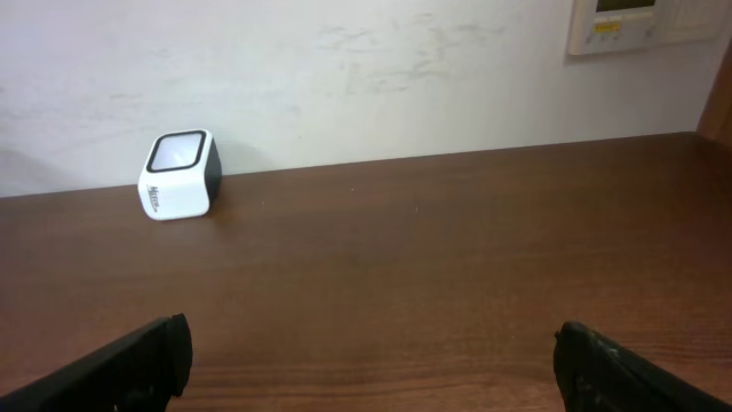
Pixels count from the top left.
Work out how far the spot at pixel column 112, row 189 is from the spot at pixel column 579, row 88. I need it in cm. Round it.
They're about 78 cm apart.

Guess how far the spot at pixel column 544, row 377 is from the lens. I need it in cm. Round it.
It's about 26 cm away.

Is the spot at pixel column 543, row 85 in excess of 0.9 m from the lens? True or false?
False.

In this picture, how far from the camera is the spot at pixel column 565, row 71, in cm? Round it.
Close to 56 cm.

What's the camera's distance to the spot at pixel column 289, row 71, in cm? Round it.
It's about 56 cm away.

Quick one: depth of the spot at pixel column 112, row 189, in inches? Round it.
Roughly 25 in from the viewpoint.

